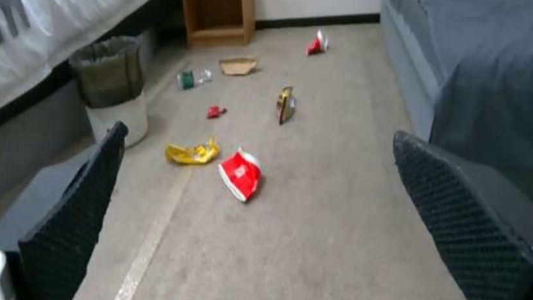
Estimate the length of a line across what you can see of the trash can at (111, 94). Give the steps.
True span: about 19.5 cm
Opposite edges: (85, 103), (142, 84)
Span in pixels = sqrt((142 - 85)^2 + (103 - 84)^2) = 60 px
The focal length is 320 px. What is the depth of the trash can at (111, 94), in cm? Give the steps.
Distance = focal length * true span / span in pixels = 320 * 19.5 / 60 = 104.0 cm
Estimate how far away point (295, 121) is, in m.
1.172
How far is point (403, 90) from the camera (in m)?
1.167
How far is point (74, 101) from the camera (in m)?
1.225
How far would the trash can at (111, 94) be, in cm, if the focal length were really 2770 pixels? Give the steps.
Distance = focal length * true span / span in pixels = 2770 * 19.5 / 60 = 900.2 cm
